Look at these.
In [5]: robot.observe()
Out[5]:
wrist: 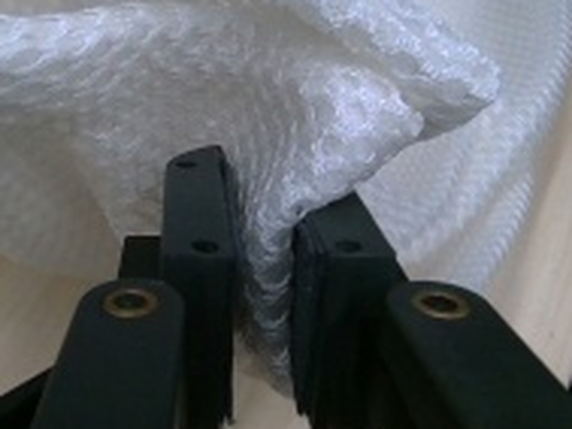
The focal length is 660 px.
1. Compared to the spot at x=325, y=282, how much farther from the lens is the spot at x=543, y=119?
approximately 13 cm
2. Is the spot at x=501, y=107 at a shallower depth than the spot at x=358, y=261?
no
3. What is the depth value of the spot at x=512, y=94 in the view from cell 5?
approximately 21 cm
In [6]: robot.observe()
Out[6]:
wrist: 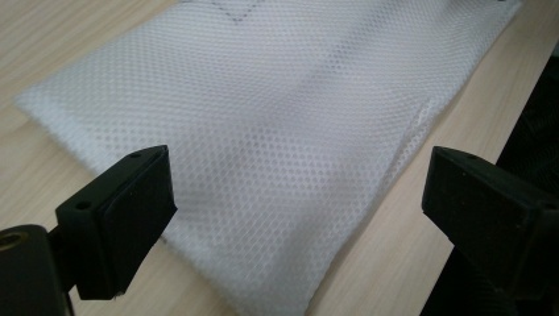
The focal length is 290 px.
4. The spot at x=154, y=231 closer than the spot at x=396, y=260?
yes
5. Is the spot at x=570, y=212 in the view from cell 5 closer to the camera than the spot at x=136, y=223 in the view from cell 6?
no
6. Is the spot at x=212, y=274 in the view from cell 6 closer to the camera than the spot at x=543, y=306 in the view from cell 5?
yes
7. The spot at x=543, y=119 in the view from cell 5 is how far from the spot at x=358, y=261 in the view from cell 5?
approximately 15 cm
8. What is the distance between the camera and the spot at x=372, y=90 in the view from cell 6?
approximately 20 cm
